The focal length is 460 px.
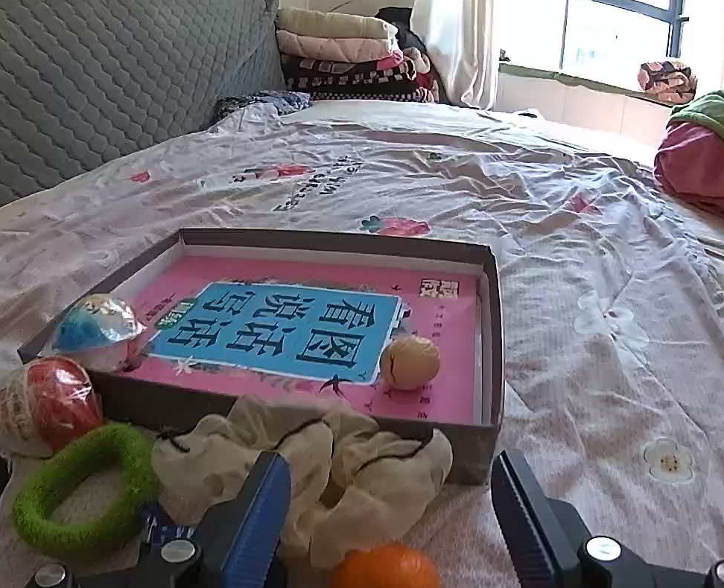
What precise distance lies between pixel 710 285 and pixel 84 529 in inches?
21.64

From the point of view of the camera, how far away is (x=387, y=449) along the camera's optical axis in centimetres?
16.9

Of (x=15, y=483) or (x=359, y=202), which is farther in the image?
(x=359, y=202)

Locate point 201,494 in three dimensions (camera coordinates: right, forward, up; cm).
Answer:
(-5.7, 14.1, -6.8)

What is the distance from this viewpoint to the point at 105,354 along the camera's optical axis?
0.802 feet

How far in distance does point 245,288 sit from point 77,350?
0.544 feet

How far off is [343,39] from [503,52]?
150.4cm

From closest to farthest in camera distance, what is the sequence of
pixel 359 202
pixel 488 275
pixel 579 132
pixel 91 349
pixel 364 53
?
pixel 91 349 → pixel 488 275 → pixel 359 202 → pixel 579 132 → pixel 364 53

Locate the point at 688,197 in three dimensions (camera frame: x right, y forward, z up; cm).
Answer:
(62.1, 70.6, 20.6)

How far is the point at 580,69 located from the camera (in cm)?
287.5

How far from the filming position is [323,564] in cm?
13.7

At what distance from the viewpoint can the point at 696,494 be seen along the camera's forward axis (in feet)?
0.578

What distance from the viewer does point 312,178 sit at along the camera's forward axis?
0.633 meters

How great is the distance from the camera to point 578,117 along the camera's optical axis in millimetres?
2504

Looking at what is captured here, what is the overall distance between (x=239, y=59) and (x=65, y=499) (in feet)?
5.302

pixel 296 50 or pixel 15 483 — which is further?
pixel 296 50

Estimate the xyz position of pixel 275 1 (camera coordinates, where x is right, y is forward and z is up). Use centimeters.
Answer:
(-39.2, 166.5, 127.7)

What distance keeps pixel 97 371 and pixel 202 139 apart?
75.6 centimetres

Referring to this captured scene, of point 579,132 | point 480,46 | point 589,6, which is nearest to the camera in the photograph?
point 579,132

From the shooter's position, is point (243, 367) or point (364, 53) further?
point (364, 53)

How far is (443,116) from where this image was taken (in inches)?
54.08

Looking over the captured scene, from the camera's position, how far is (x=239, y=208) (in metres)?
0.555

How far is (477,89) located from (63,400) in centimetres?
266.8
